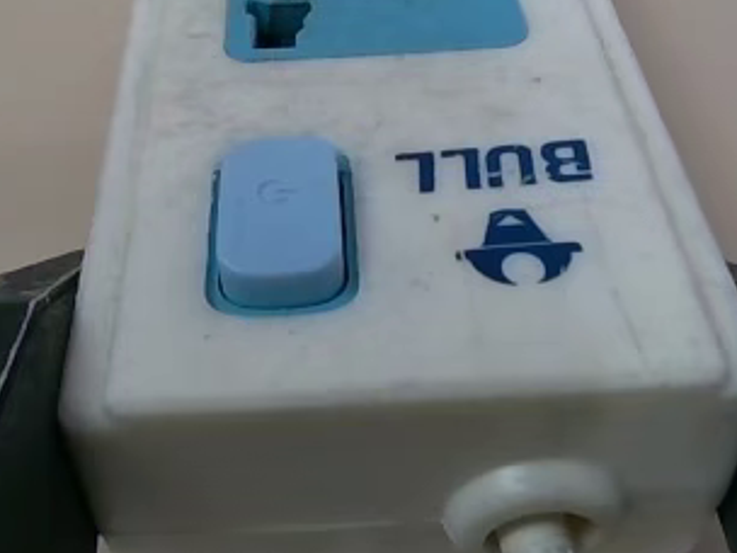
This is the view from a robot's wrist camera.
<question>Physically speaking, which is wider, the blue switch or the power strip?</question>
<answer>The power strip</answer>
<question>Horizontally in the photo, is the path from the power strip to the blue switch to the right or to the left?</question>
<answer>Left</answer>
